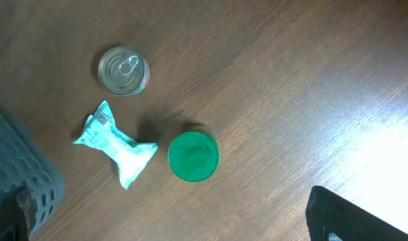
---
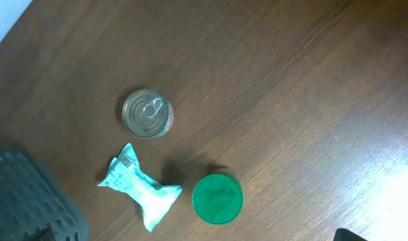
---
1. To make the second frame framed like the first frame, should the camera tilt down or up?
down
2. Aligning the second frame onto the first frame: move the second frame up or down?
up
